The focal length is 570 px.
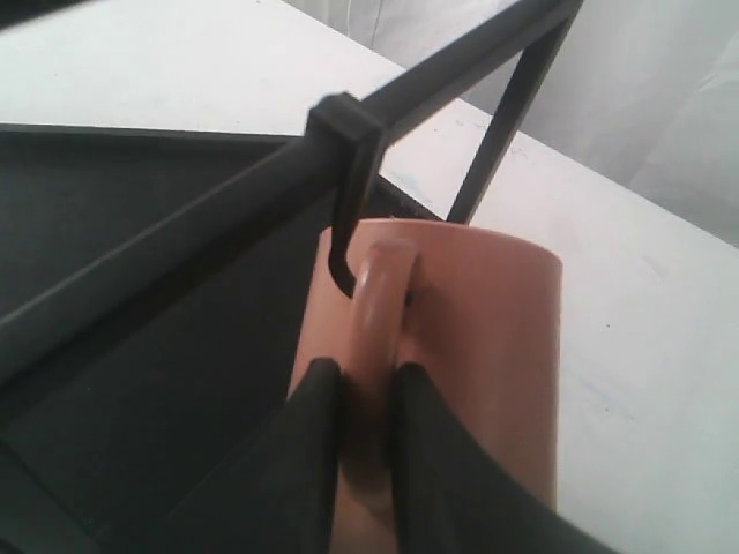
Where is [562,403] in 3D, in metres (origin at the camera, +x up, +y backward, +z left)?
(-0.123, -0.469, -0.160)

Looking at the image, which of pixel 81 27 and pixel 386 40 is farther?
pixel 386 40

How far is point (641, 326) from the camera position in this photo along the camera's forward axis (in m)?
0.532

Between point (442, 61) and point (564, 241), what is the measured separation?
0.472 m

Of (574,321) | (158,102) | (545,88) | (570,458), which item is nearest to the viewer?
(570,458)

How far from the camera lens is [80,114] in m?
0.586

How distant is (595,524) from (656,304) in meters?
0.231

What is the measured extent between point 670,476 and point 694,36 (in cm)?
45.8

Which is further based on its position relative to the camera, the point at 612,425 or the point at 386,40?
the point at 386,40

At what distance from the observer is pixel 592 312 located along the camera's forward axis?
533 millimetres

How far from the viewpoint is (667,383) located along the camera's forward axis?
496mm

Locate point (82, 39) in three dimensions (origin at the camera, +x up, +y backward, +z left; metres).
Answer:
(0.247, -0.664, 0.330)

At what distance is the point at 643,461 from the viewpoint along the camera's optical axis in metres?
0.449

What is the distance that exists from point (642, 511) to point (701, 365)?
160mm

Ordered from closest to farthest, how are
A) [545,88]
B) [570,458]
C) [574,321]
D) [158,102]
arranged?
[570,458]
[574,321]
[158,102]
[545,88]

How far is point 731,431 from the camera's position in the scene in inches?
18.77

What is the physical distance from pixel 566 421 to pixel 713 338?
18.7 cm

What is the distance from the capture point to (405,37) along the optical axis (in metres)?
0.800

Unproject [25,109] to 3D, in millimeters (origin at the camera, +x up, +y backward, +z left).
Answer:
(146, -578, 344)

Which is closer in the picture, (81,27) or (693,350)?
(693,350)

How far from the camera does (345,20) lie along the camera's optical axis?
0.835 meters

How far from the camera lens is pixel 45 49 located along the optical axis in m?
0.643

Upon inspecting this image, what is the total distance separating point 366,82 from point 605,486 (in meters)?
0.504
